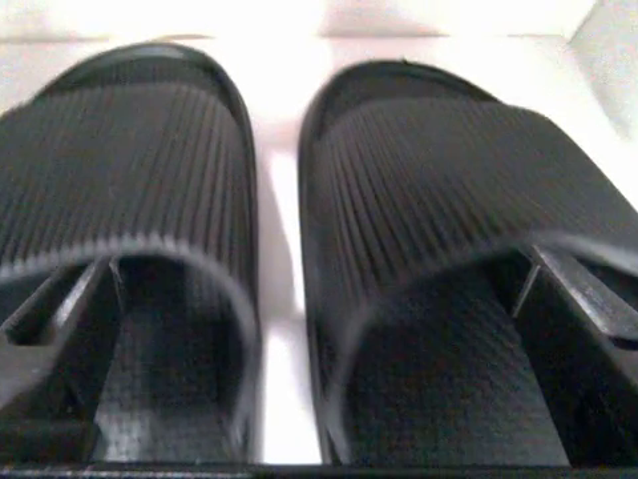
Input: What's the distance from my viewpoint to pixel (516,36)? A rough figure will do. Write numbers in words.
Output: Twenty-two centimetres.
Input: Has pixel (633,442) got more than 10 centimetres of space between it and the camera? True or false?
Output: False.
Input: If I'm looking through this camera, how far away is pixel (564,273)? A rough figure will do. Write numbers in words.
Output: Nine centimetres.
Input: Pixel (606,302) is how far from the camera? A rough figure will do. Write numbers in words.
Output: Nine centimetres.
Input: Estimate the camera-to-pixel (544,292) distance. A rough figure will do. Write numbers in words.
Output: Ten centimetres.
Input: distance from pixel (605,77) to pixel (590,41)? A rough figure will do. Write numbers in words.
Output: Two centimetres.
